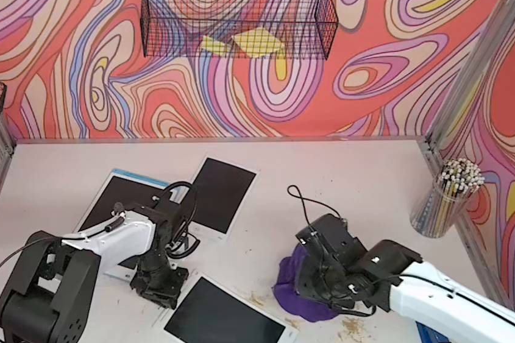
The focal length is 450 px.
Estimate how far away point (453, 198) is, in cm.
92.6
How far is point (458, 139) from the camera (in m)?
1.170
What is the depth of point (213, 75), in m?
1.123
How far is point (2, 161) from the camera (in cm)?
123.9
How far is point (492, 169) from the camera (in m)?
1.025
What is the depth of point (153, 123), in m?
1.228
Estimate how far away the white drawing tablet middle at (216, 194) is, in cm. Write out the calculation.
Edges: (192, 181), (241, 206)
Actual size ≈ 13.9 cm
Size in the image = sqrt((241 - 192)^2 + (206 - 181)^2) = 55 px
Depth = focal length * actual size / size in the image = 450 * 13.9 / 55 = 113.7 cm
